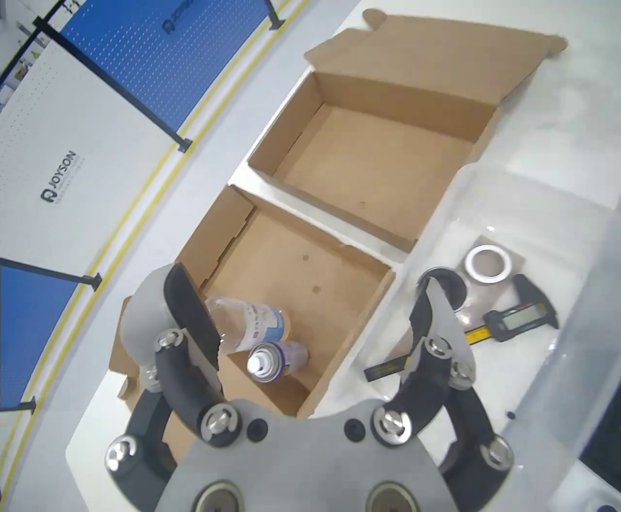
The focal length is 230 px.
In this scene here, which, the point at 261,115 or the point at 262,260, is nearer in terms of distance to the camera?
the point at 262,260

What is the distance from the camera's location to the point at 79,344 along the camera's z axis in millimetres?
1886

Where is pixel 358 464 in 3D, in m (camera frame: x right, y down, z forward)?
(0.012, 0.047, 0.052)

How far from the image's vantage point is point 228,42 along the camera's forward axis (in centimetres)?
193.4

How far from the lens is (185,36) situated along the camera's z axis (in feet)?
5.483

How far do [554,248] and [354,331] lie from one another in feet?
0.905

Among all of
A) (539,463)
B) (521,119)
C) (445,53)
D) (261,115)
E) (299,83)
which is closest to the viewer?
(539,463)

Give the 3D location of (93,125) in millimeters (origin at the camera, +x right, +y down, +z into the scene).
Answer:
(-1534, -1013, 1548)

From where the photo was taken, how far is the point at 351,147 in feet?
1.350

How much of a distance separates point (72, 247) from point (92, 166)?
0.696 meters

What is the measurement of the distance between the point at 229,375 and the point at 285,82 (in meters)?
2.200

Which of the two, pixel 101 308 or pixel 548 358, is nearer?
pixel 548 358

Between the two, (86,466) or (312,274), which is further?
(86,466)

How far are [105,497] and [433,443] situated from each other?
25.45 inches

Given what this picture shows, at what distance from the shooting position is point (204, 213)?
1.717m

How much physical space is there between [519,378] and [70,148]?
248.3 cm

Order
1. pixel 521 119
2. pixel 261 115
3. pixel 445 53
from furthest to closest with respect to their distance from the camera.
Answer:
pixel 261 115
pixel 445 53
pixel 521 119

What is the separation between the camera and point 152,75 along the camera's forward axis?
165.9cm

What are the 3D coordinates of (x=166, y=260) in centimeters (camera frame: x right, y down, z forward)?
(-106.3, -4.7, 173.2)

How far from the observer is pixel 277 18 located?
2.032 metres

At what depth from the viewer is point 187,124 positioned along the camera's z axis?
2055 millimetres

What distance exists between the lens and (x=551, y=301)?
0.256 meters

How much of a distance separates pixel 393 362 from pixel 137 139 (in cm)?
242.5
